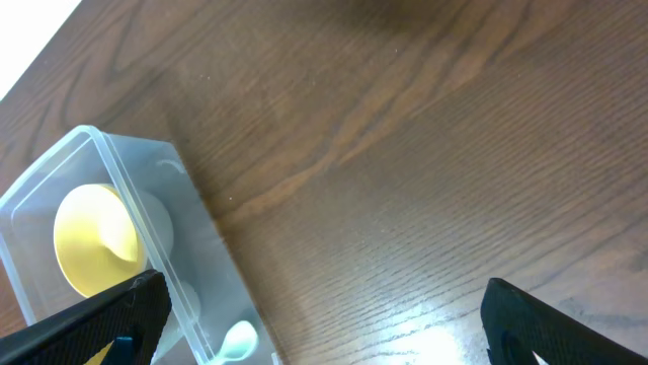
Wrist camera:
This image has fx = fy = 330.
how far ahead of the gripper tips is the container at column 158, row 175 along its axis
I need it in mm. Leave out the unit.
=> 256
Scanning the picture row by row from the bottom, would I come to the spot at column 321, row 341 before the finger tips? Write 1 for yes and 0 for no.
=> 1
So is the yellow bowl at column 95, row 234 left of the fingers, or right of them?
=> left
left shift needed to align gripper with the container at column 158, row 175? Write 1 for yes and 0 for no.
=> 1
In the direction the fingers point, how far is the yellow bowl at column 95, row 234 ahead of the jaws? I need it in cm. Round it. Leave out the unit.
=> 22
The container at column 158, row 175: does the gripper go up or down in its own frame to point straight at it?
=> down
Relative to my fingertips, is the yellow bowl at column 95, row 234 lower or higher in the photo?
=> higher
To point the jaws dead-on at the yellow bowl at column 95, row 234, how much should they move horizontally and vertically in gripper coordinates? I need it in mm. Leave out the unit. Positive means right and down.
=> -239, 123
